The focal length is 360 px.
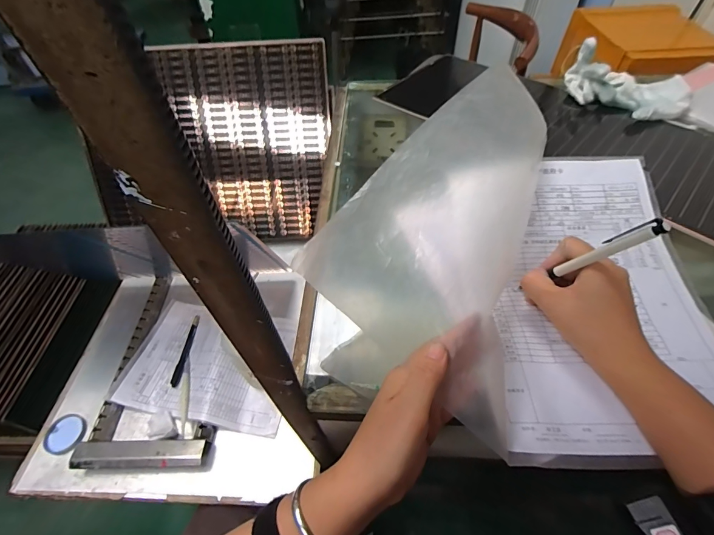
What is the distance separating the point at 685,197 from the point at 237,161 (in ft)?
2.37

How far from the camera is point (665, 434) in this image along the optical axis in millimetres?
250

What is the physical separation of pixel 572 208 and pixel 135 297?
75.1 cm

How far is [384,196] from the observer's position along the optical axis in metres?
0.30

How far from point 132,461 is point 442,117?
24.13 inches

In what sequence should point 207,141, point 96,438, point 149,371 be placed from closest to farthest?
1. point 96,438
2. point 149,371
3. point 207,141

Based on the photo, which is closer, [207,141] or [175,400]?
[175,400]

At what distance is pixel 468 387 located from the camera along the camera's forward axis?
264 millimetres

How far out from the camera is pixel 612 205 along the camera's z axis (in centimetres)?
38.6

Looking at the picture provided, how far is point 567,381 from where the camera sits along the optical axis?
0.998 ft

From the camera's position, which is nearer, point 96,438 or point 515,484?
point 96,438

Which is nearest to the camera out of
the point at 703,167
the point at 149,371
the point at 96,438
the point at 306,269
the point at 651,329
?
the point at 306,269

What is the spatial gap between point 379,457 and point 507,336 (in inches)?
6.53

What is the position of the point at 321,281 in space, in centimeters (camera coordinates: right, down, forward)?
(-2.8, 1.1, 28.0)

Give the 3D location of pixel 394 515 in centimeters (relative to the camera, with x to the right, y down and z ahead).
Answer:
(9.5, 62.4, 90.7)

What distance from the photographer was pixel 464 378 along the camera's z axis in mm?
266

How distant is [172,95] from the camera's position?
2.335 feet

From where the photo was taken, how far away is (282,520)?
0.797 feet

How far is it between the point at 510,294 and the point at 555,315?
60 mm

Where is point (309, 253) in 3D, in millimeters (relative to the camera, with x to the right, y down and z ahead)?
(-37, -11, 283)

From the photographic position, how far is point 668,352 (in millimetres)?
313

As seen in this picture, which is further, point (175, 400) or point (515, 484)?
point (515, 484)

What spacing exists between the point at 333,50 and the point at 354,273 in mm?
1881
